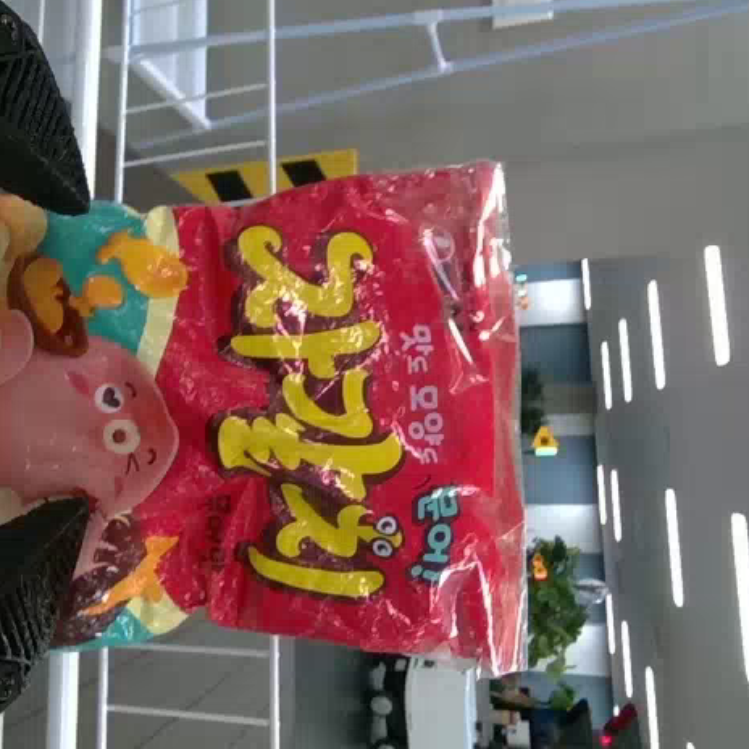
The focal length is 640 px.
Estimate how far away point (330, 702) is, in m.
3.585
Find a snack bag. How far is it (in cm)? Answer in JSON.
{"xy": [271, 384], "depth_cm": 18.4}
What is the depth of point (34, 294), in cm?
17.8
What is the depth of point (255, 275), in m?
0.192
